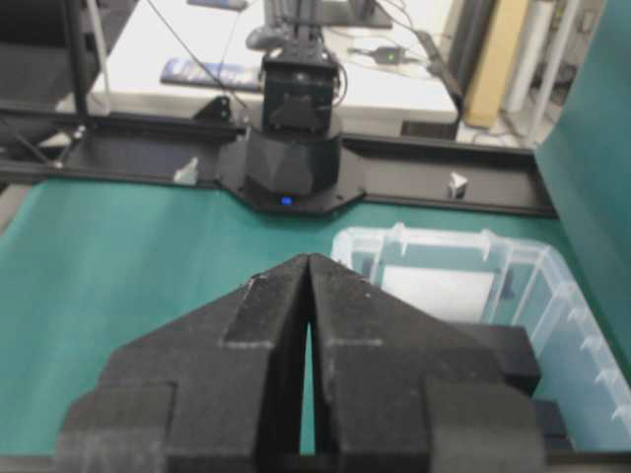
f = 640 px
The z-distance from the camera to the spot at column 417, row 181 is 864 millimeters.
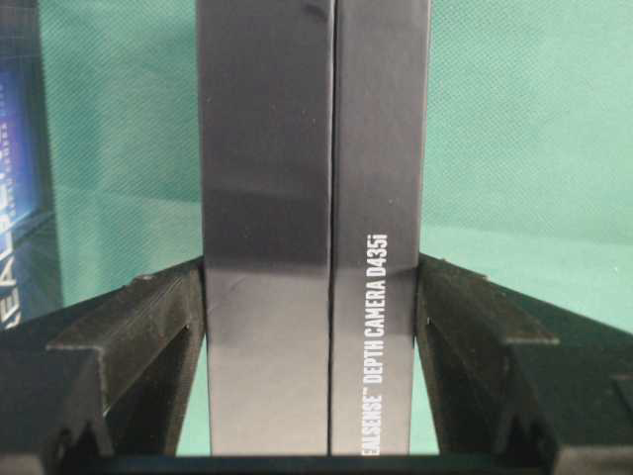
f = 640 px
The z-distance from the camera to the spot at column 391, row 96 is 136 millimeters.
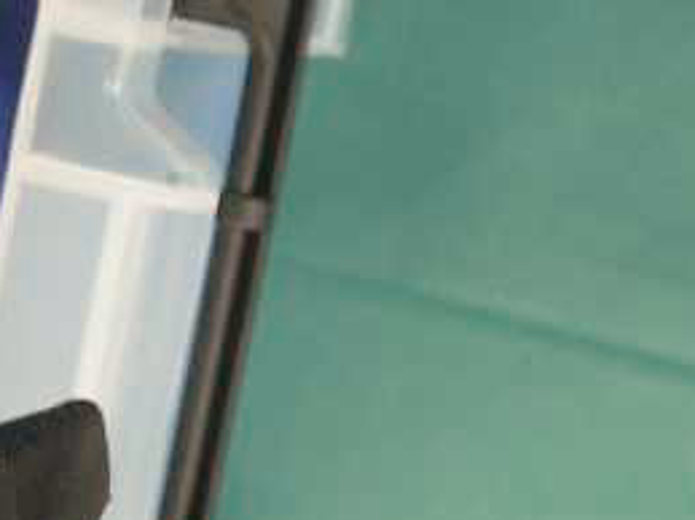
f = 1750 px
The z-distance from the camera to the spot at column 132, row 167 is 233 millimeters.
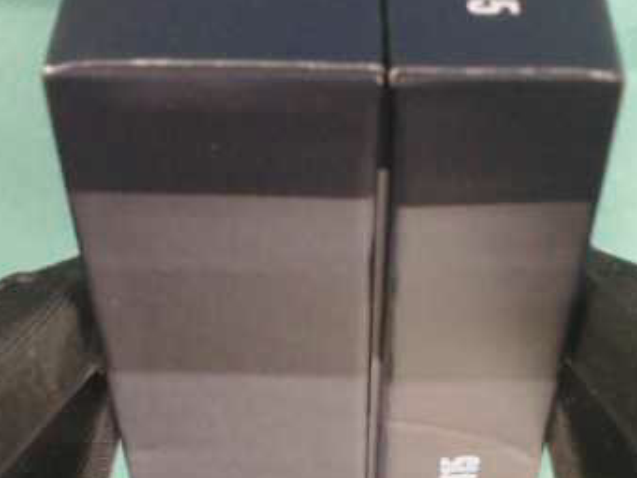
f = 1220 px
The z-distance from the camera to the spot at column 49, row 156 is 265 millimeters.
